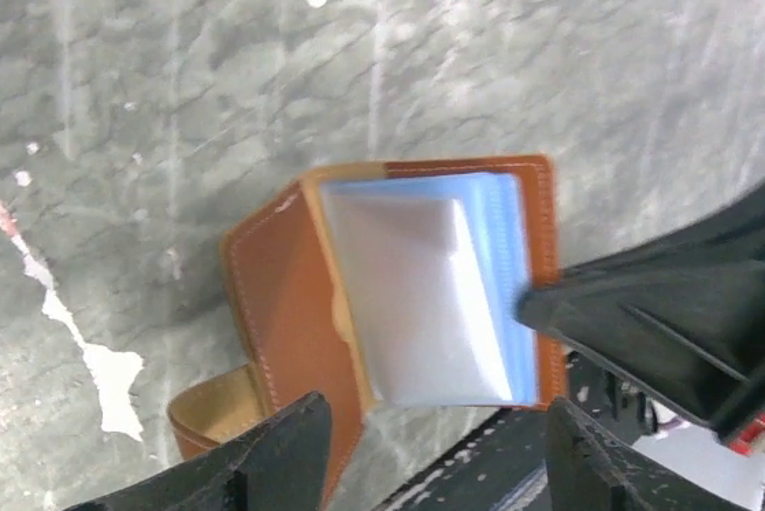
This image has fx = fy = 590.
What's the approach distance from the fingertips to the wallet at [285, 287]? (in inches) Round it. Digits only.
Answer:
2
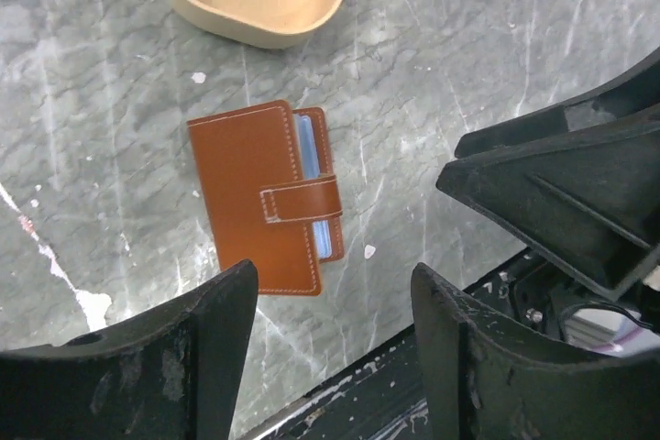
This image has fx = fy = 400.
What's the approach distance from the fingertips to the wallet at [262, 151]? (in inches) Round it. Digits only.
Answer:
3
